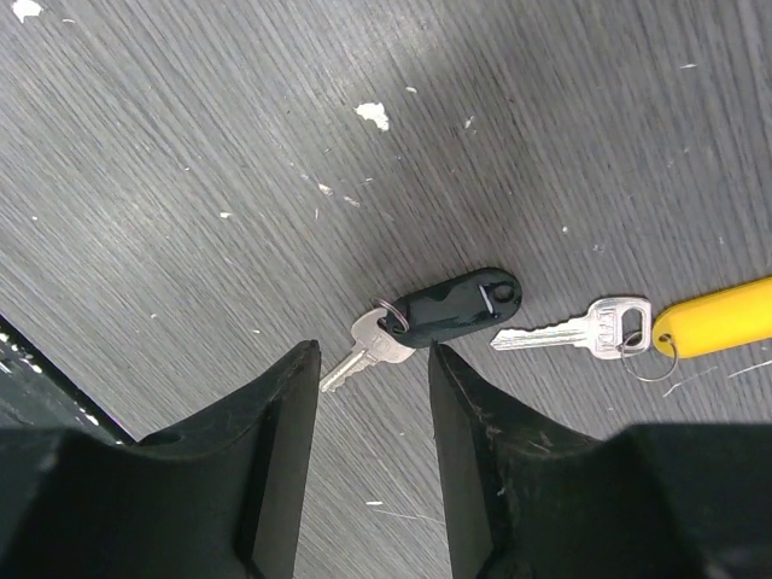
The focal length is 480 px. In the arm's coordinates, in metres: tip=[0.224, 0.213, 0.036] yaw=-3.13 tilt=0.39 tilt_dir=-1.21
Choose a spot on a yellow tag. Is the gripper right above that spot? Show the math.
Yellow tag: at (714, 320)
Spot straight below the gripper: (382, 312)
Gap right in the picture ~ 0.108 m
Gap up in the picture ~ 0.008 m
Picture right, in the arm's axes = (cos(yaw), sin(yaw)) = (cos(-3.13), sin(-3.13)) = (-1.000, -0.012)
Picture up, in the arm's axes = (-sin(yaw), cos(yaw)) = (0.012, -1.000)
Move = gap right * picture right + gap up * picture up = 0.108 * (-1.000, -0.012) + 0.008 * (0.012, -1.000) = (-0.108, -0.009) m
New position = tip + move = (0.224, 0.213) + (-0.108, -0.009) = (0.116, 0.204) m
Length of the move = sqrt((-0.108)**2 + (-0.009)**2) = 0.108 m
Lined up (within 0.02 m)? 0.108 >= 0.02, so no
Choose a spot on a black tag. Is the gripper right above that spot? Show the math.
Black tag: at (461, 304)
Spot straight below the gripper: (382, 312)
Gap right in the picture ~ 0.027 m
Gap up in the picture ~ 0.007 m
Picture right, in the arm's axes = (cos(yaw), sin(yaw)) = (cos(-3.13), sin(-3.13)) = (-1.000, -0.012)
Picture up, in the arm's axes = (-sin(yaw), cos(yaw)) = (0.012, -1.000)
Move = gap right * picture right + gap up * picture up = 0.027 * (-1.000, -0.012) + 0.007 * (0.012, -1.000) = (-0.027, -0.007) m
New position = tip + move = (0.224, 0.213) + (-0.027, -0.007) = (0.197, 0.206) m
Length of the move = sqrt((-0.027)**2 + (-0.007)**2) = 0.028 m
Lined up (within 0.02 m)? 0.028 >= 0.02, so no
